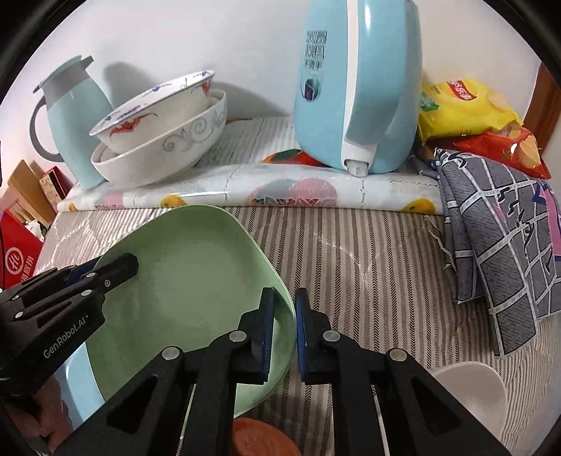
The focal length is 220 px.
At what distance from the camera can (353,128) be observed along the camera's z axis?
0.467 ft

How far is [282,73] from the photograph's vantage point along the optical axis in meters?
0.261

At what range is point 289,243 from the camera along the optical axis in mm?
184

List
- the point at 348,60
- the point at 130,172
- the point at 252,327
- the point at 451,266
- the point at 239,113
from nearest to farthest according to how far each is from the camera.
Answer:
the point at 252,327 → the point at 348,60 → the point at 451,266 → the point at 130,172 → the point at 239,113

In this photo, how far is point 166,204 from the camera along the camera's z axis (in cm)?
20.8

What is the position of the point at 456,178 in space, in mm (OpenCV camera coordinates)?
(145, -43, 131)

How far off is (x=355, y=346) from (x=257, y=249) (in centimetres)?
7.5

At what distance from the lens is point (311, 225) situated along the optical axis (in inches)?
7.55

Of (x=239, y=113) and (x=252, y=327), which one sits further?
(x=239, y=113)

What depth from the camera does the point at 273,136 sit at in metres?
0.277

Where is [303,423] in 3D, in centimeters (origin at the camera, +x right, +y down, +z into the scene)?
(1.5, 13.3, 10.3)

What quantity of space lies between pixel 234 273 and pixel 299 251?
2.39 inches

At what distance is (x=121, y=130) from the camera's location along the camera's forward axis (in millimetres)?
156

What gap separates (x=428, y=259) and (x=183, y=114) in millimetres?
280

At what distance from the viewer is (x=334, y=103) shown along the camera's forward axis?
6.36 inches

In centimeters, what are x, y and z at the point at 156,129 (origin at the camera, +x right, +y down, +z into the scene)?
(-12.5, -10.1, 17.7)

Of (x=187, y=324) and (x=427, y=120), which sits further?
(x=427, y=120)

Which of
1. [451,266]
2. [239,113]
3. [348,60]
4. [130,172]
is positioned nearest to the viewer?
[348,60]

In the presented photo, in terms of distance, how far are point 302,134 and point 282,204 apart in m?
0.090

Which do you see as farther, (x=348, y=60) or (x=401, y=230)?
(x=401, y=230)

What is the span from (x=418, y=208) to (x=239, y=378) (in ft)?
0.643

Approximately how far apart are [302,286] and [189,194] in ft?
0.452

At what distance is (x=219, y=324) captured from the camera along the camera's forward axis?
0.436 ft
